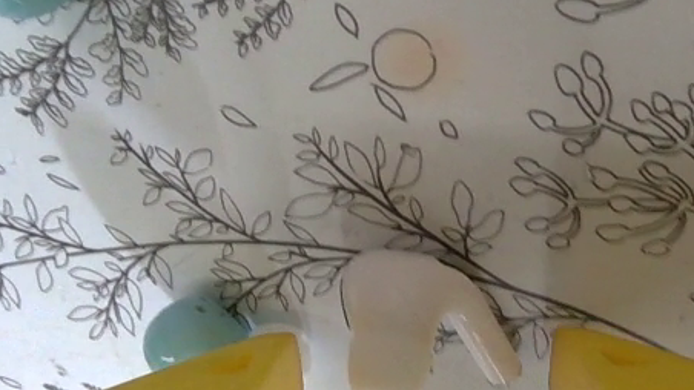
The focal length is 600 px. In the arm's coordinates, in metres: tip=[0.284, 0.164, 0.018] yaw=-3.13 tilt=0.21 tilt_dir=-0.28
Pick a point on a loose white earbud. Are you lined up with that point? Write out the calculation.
Loose white earbud: pixel (396, 329)
Spot straight below the gripper: (426, 360)
Error right in the picture ≈ -0.005 m
Error up in the picture ≈ 0.005 m
Picture right, in the arm's axes = (cos(yaw), sin(yaw)) = (cos(-3.13), sin(-3.13)) = (-1.000, -0.012)
Picture up, in the arm's axes = (-sin(yaw), cos(yaw)) = (0.012, -1.000)
Move = error right × picture right + error up × picture up = -0.005 × (-1.000, -0.012) + 0.005 × (0.012, -1.000) = (0.005, -0.005) m
Target = tip + move = (0.284, 0.164) + (0.005, -0.005) = (0.289, 0.159) m
Length of the move = √(0.005² + (-0.005)²) = 0.007 m
Lined up (within 0.02 m)? 0.007 < 0.02, so yes
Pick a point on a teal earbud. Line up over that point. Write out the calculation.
Teal earbud: pixel (189, 329)
Spot straight below the gripper: (426, 360)
Error right in the picture ≈ -0.040 m
Error up in the picture ≈ 0.001 m
Picture right, in the arm's axes = (cos(yaw), sin(yaw)) = (cos(-3.13), sin(-3.13)) = (-1.000, -0.012)
Picture up, in the arm's axes = (-sin(yaw), cos(yaw)) = (0.012, -1.000)
Move = error right × picture right + error up × picture up = -0.040 × (-1.000, -0.012) + 0.001 × (0.012, -1.000) = (0.040, -0.001) m
Target = tip + move = (0.284, 0.164) + (0.040, -0.001) = (0.324, 0.163) m
Length of the move = √(0.040² + (-0.001)²) = 0.040 m
Lined up to begin with (within 0.02 m)? 0.040 ≥ 0.02, so no
